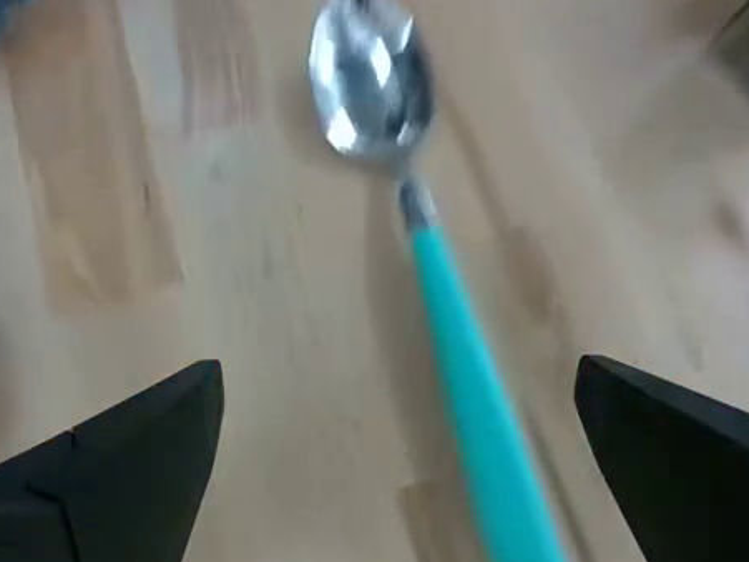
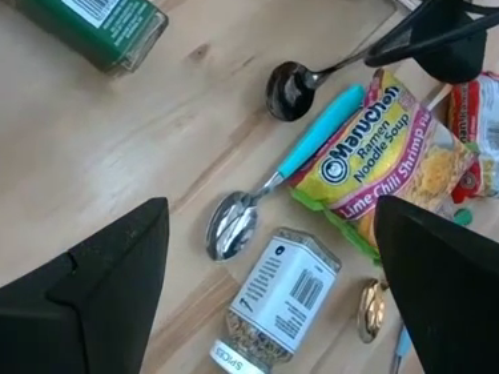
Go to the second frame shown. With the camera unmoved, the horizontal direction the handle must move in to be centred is left.
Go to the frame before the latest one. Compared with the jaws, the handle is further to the right in the image.
